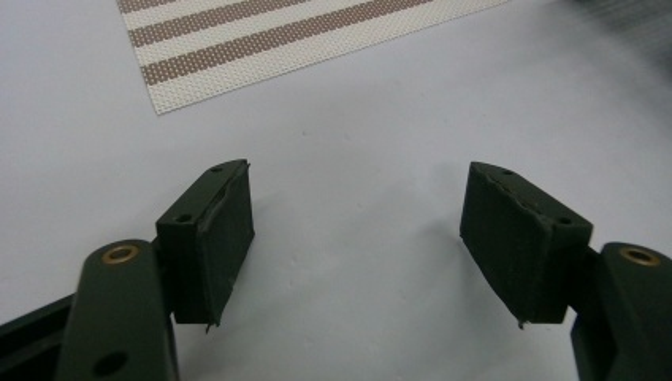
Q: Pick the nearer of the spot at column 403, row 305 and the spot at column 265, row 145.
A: The spot at column 403, row 305 is closer.
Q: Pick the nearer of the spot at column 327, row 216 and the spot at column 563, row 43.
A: The spot at column 327, row 216 is closer.
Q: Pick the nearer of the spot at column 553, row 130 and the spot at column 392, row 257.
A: The spot at column 392, row 257 is closer.
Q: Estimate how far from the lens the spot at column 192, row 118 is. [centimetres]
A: The camera is 12.3 cm from the spot at column 192, row 118.
